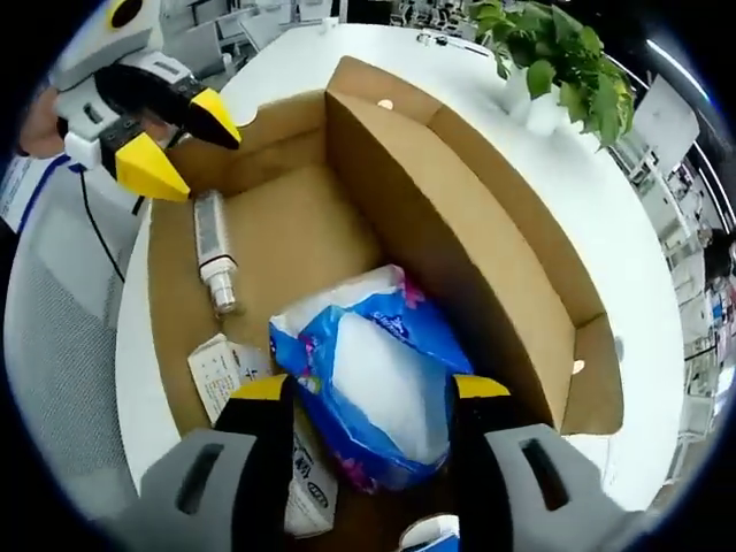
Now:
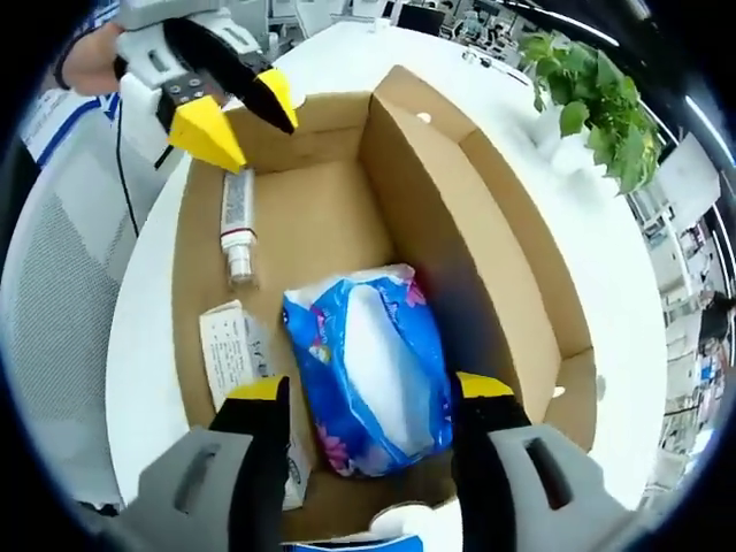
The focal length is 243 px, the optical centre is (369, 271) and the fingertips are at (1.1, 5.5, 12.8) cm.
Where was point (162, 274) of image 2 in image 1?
[145, 318]
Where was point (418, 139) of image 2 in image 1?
[381, 129]
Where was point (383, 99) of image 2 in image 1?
[338, 94]
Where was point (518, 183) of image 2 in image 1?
[498, 155]
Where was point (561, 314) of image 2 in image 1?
[568, 285]
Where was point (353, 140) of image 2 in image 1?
[317, 143]
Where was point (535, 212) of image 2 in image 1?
[520, 181]
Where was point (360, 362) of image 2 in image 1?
[359, 383]
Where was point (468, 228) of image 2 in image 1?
[452, 214]
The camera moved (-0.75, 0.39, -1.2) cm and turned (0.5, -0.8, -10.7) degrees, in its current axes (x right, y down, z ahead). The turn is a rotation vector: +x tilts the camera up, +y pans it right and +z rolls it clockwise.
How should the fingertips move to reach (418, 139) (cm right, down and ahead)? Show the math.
In image 1: (381, 129)
Lens distortion: too large to triangulate
Depth ~ 16.6 cm
Right of the camera ~ 3.8 cm
Down from the camera ~ -10.2 cm
Offset = (right, down, depth) - fingertips = (3.8, -10.2, 16.6) - (1.1, 5.5, 12.8) = (2.7, -15.7, 3.8) cm
Would the fingertips close on that exact spot? no
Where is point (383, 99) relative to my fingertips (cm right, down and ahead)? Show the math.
In image 1: (338, 94)
Lens distortion: too large to triangulate
Depth ~ 17.9 cm
Right of the camera ~ 1.3 cm
Down from the camera ~ -15.6 cm
Offset = (right, down, depth) - fingertips = (1.3, -15.6, 17.9) - (1.1, 5.5, 12.8) = (0.2, -21.1, 5.1) cm
Would the fingertips close on that exact spot? no
